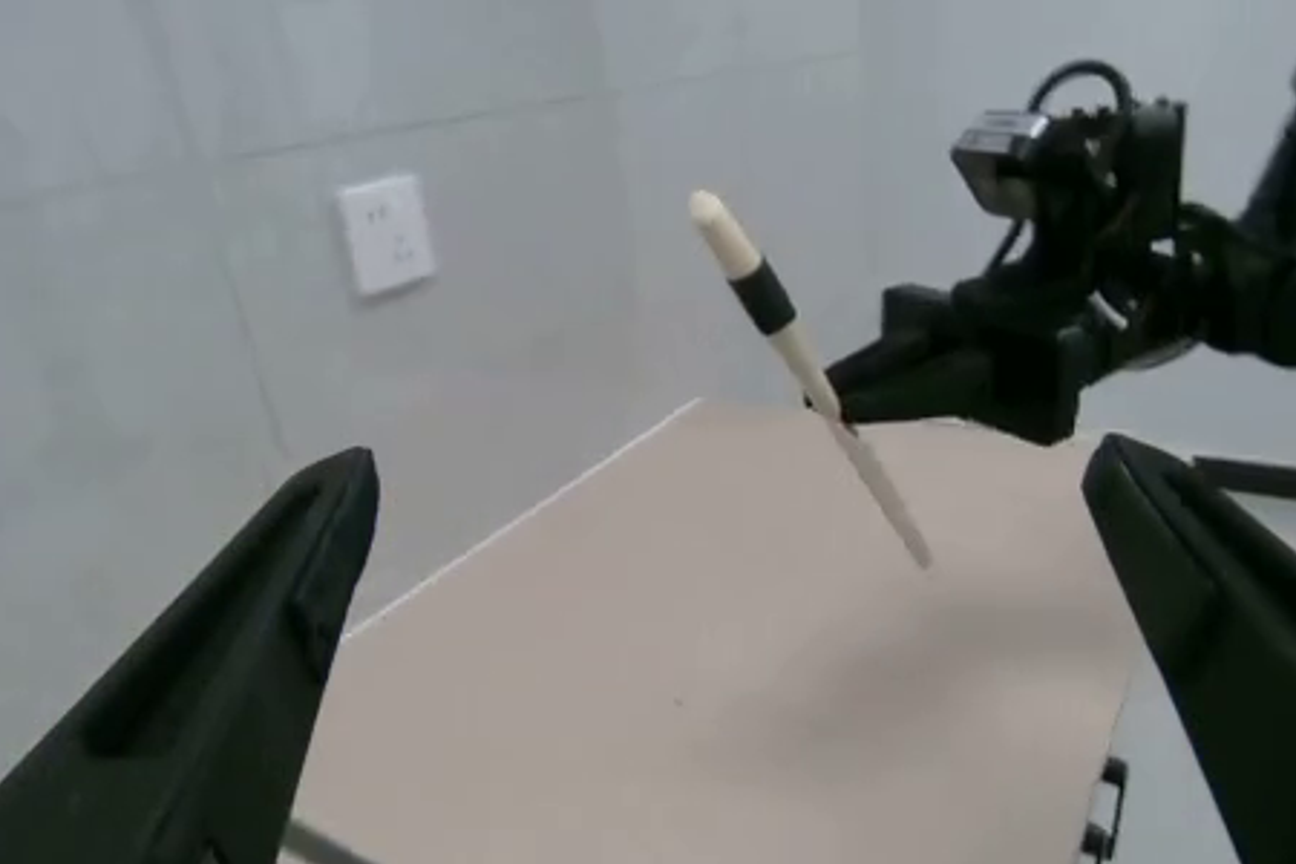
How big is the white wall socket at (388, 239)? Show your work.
Real size ≈ 8.4 cm
Edge pixels: (376, 182), (398, 286)
Size in pixels = sqrt((398 - 376)^2 + (286 - 182)^2) = 106 px
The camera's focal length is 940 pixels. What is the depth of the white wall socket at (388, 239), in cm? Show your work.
Depth = focal length * real size / size in pixels = 940 * 8.4 / 106 = 74.5 cm
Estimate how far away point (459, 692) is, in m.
0.723
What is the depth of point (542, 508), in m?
1.028
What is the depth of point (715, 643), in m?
0.747
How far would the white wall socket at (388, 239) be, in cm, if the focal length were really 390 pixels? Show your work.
Depth = focal length * real size / size in pixels = 390 * 8.4 / 106 = 30.9 cm
